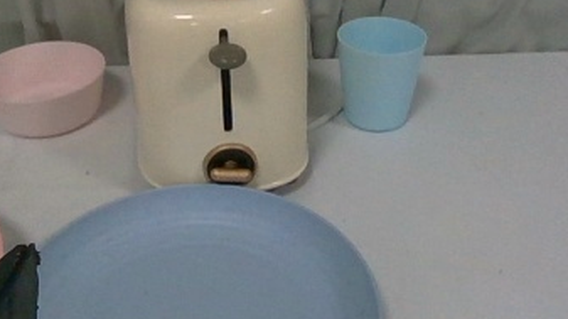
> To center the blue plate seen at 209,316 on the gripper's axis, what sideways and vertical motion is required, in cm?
2.3 left and 25.9 down
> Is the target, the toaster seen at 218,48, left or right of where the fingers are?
left
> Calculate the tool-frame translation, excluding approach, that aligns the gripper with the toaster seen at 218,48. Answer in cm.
1.8 left and 12.2 down
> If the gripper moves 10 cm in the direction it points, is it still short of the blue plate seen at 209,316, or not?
Yes
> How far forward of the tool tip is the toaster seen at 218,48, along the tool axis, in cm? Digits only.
32.0
